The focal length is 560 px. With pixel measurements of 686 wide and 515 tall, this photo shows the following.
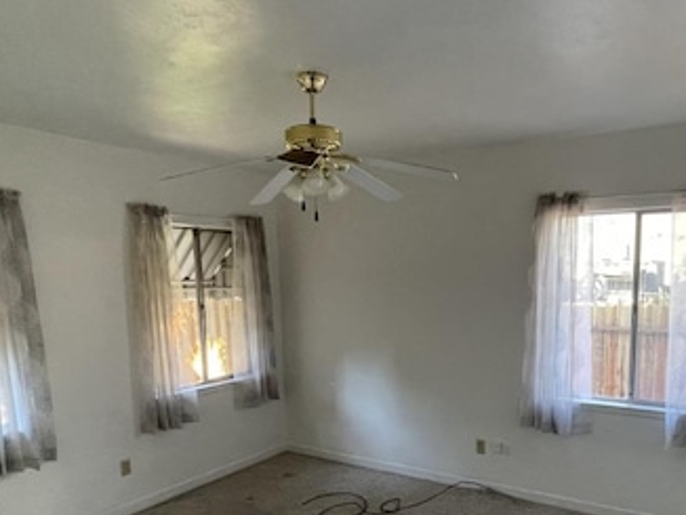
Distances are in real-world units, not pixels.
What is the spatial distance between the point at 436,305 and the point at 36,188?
2.61 meters

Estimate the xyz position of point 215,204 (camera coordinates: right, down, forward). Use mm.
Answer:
(-923, -343, 4519)

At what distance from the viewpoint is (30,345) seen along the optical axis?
3404 millimetres

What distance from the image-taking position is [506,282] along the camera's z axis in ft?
12.4

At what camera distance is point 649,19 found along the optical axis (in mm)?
1860

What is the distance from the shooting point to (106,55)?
236 centimetres

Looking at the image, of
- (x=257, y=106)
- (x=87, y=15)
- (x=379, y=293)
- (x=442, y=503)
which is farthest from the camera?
(x=379, y=293)

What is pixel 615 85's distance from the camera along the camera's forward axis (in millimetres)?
2498

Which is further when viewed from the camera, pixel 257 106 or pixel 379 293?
pixel 379 293

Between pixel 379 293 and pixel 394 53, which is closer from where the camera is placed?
pixel 394 53

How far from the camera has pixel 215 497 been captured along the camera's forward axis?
401cm

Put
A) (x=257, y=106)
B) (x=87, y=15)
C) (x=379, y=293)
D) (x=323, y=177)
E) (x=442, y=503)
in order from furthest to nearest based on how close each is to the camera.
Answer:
1. (x=379, y=293)
2. (x=442, y=503)
3. (x=257, y=106)
4. (x=323, y=177)
5. (x=87, y=15)

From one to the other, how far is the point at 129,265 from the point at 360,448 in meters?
2.26

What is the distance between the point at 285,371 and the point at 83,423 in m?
1.77

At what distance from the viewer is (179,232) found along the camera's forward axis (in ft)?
14.3

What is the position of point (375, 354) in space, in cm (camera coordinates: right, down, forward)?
(29, 81, 444)

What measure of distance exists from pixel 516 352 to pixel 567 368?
1.35ft

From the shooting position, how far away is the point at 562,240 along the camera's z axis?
3422mm

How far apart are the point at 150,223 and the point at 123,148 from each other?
0.49 metres

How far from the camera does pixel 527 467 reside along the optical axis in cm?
361

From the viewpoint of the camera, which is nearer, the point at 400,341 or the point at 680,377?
the point at 680,377

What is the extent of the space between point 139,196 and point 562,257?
9.24 ft

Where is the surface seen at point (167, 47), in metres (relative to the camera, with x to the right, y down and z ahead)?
(-0.60, -0.72, 2.25)
